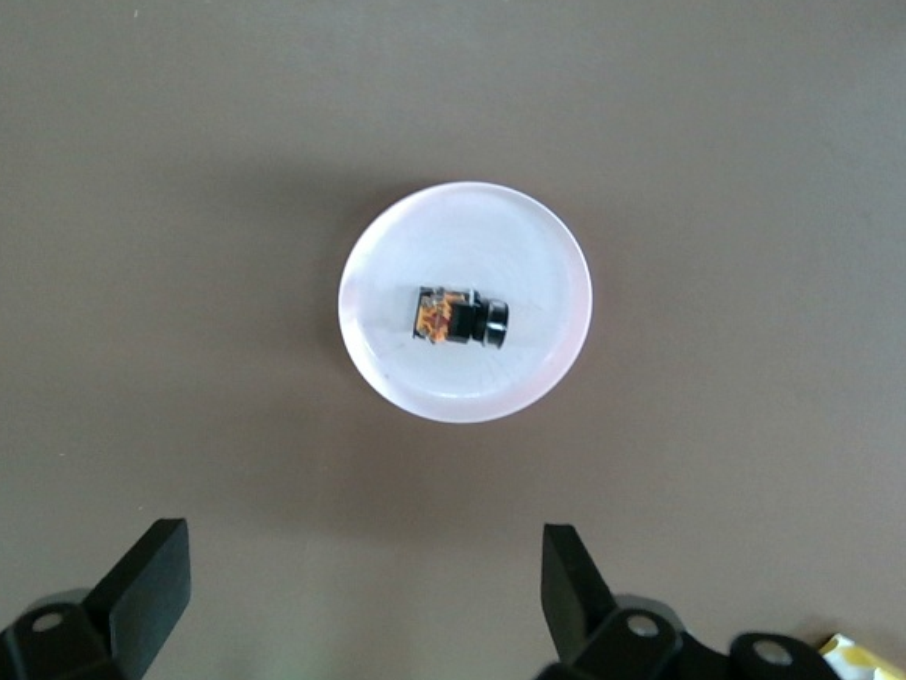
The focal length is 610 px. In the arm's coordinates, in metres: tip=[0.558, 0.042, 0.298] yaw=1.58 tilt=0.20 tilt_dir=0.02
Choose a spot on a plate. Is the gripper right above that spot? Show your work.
Plate: at (481, 237)
Where the gripper would land: (390, 276)
Error right in the image ~ 0.066 m
Error up in the image ~ 0.027 m
Image right, in the arm's axes = (cos(yaw), sin(yaw)) = (cos(1.58), sin(1.58)) = (-0.009, 1.000)
Image up, in the arm's axes = (-sin(yaw), cos(yaw)) = (-1.000, -0.009)
Move = error right * image right + error up * image up = 0.066 * (-0.009, 1.000) + 0.027 * (-1.000, -0.009) = (-0.028, 0.066) m
Goal = tip + move = (0.558, 0.042) + (-0.028, 0.066) = (0.530, 0.108) m
Length of the move = sqrt((-0.028)**2 + 0.066**2) = 0.072 m
Lined up (within 0.02 m)? 0.072 >= 0.02, so no
